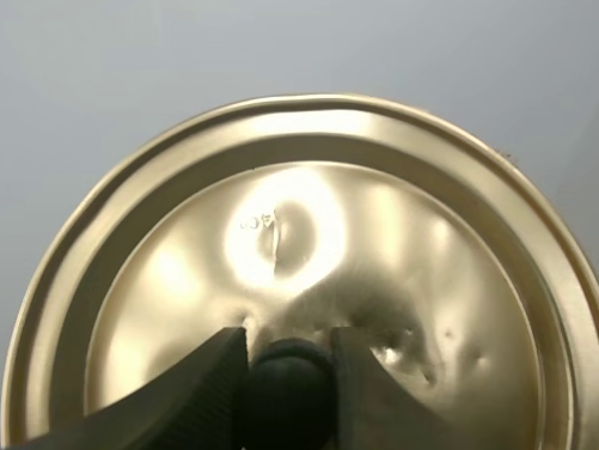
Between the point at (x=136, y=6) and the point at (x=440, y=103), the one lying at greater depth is the point at (x=440, y=103).
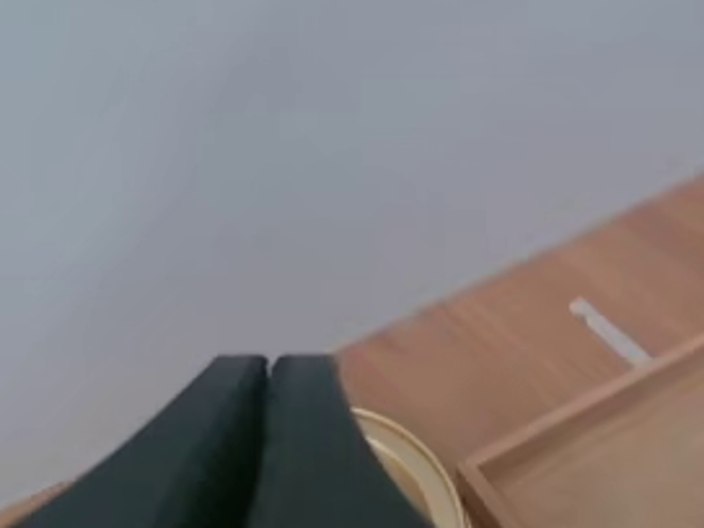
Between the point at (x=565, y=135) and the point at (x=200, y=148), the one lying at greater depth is the point at (x=565, y=135).
